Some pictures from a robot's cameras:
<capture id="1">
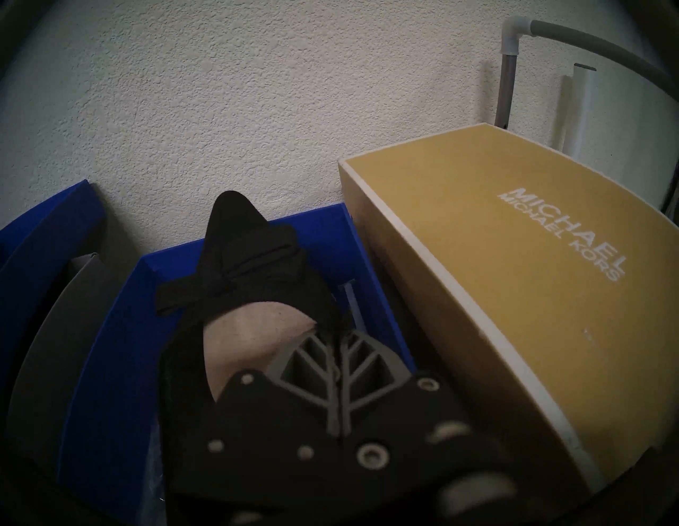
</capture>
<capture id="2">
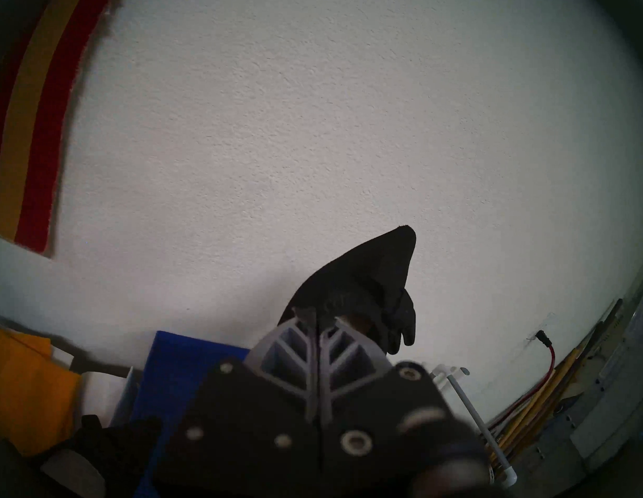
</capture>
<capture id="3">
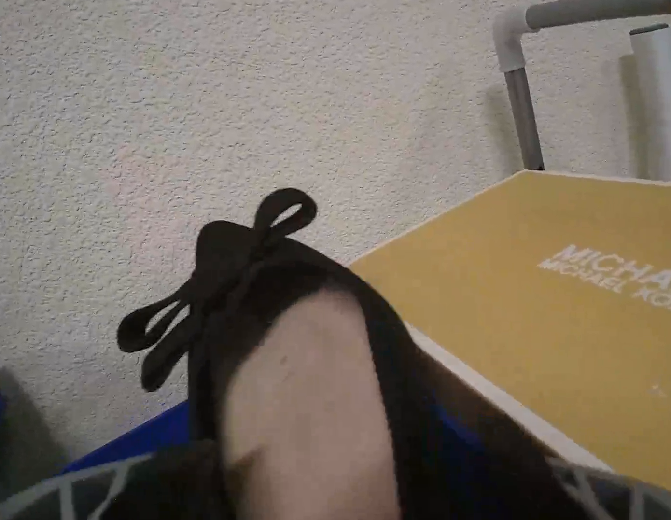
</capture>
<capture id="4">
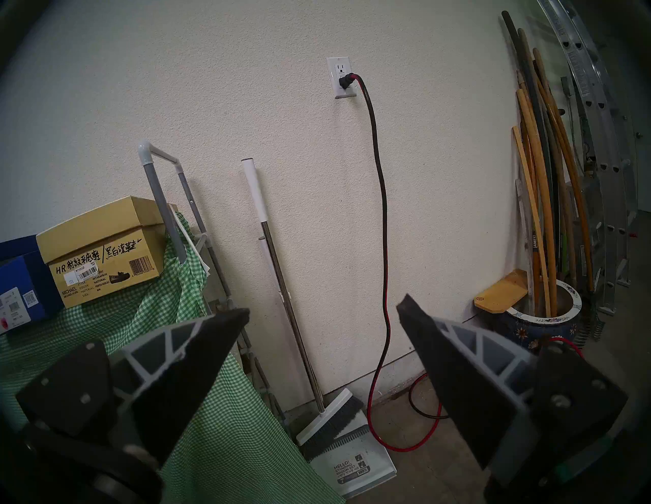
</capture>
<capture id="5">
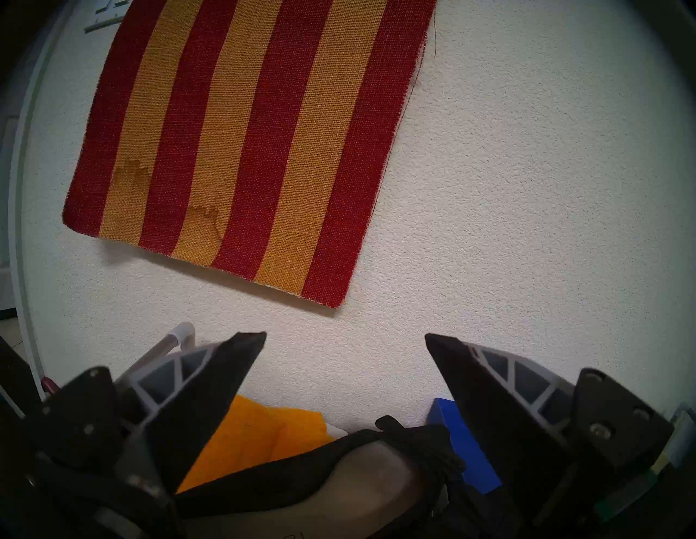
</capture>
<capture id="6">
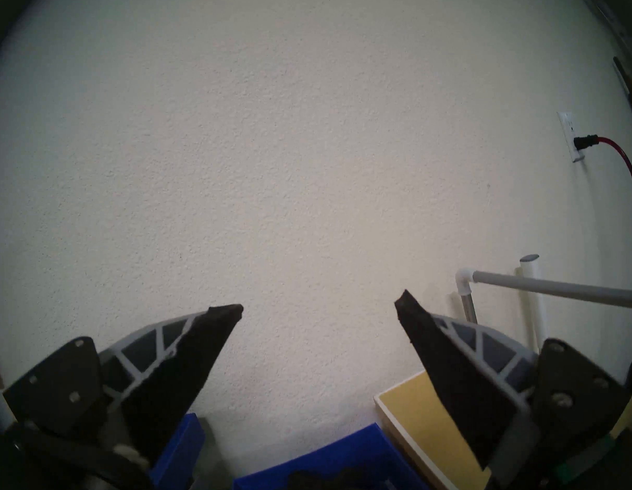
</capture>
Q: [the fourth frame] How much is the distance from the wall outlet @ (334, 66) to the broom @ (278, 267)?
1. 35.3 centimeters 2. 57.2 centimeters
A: 2
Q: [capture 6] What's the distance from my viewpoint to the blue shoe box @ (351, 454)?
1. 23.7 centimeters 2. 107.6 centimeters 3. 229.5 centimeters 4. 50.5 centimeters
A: 1
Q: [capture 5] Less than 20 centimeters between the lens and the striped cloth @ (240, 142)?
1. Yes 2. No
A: 2
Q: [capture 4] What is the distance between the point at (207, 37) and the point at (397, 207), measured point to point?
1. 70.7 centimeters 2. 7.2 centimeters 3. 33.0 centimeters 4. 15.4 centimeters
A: 1
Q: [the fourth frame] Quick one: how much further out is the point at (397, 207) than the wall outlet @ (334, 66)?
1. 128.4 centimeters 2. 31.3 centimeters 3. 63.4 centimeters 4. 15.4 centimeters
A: 4
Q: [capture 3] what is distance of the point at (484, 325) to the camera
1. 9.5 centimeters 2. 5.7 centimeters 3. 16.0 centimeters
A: 3
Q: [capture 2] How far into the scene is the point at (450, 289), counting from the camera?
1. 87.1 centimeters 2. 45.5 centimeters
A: 2
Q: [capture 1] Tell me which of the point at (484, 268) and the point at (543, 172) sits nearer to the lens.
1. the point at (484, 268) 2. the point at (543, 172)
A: 1
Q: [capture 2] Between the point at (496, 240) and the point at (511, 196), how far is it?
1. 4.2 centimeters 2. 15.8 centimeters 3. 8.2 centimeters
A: 3
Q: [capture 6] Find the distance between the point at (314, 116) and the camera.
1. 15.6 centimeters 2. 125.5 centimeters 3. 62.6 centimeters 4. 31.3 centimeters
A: 4
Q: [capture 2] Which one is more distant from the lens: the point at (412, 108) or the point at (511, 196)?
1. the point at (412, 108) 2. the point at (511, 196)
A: 2
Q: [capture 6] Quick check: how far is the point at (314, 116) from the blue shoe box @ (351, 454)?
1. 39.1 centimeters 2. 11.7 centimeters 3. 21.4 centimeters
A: 1
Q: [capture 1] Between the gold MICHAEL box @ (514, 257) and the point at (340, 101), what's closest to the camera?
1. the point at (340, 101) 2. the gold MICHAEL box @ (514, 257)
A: 2
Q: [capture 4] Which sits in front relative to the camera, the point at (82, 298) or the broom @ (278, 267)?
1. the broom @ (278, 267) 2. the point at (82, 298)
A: 2
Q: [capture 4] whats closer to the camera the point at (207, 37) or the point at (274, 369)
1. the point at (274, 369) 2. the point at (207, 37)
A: 2
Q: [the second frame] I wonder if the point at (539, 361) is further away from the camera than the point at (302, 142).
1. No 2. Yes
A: 2
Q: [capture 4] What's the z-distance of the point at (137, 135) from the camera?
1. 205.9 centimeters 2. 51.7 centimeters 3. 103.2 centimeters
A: 2
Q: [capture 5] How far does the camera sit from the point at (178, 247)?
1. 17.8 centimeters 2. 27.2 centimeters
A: 2
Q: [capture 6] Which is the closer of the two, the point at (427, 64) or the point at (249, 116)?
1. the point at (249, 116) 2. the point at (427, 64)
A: 1
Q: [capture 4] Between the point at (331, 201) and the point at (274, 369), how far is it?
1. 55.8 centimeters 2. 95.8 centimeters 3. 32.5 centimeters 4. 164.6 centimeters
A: 1
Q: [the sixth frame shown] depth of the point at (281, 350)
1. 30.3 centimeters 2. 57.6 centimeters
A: 1
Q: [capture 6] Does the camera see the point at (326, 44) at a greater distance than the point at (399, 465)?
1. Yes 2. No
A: 1
